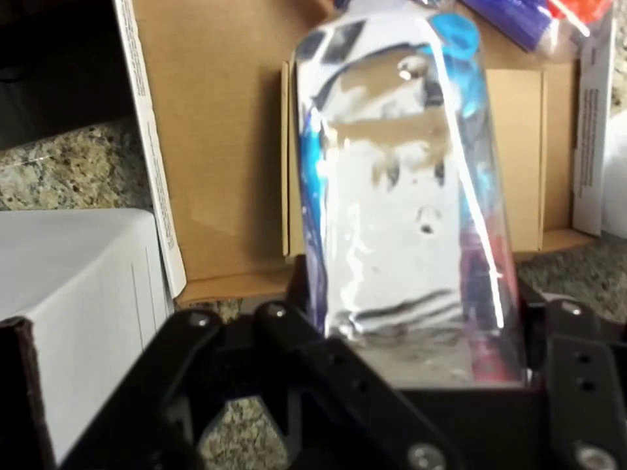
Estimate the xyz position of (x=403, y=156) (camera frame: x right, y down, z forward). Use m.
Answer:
(0.027, -0.024, 0.144)

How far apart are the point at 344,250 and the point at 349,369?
2.16 inches

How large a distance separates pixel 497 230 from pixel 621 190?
0.344m

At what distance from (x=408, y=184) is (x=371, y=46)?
45 millimetres

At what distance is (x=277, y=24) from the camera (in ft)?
1.327

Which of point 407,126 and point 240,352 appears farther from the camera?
point 407,126

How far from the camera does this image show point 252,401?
0.483 metres

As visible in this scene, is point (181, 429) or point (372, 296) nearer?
point (181, 429)

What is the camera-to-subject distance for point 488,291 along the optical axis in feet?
0.450

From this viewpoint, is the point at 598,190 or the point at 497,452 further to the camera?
the point at 598,190

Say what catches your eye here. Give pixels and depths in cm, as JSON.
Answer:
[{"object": "flat tan carton", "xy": [520, 164], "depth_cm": 41.1}, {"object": "shallow brown cardboard tray", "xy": [217, 130], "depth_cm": 41.1}]

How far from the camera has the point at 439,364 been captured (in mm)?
132

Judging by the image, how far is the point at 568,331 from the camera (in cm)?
11.3

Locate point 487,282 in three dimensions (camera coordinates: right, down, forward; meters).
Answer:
(0.050, 0.014, 0.138)

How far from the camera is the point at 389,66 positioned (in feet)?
0.483

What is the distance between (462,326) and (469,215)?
1.29 inches

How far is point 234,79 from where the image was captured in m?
0.404

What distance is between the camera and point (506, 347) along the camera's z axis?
0.439ft
